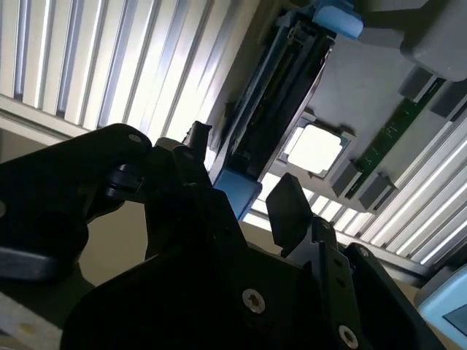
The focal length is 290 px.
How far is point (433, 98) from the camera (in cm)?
24.0
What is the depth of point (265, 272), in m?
0.083
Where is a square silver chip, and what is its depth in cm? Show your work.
Pixel: (315, 148)
Edges: (306, 170), (325, 131)
Size in pixels = √((325 - 306)² + (170 - 131)²) = 43 px
True size ≈ 4.2 cm
Distance = focal length × true size / size in pixels = 290 × 4.2 / 43 = 28.3 cm
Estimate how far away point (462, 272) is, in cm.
32.7
